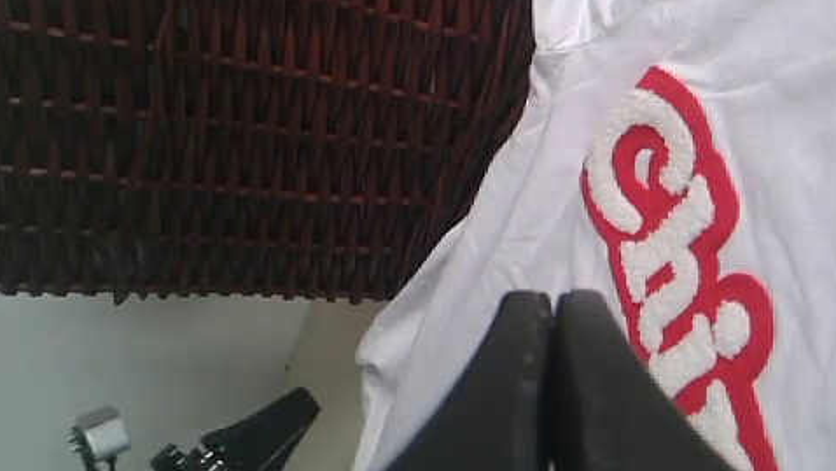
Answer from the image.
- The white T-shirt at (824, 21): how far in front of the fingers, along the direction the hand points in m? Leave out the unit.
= 0.185
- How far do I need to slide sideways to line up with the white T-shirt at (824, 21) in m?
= right: 0.095
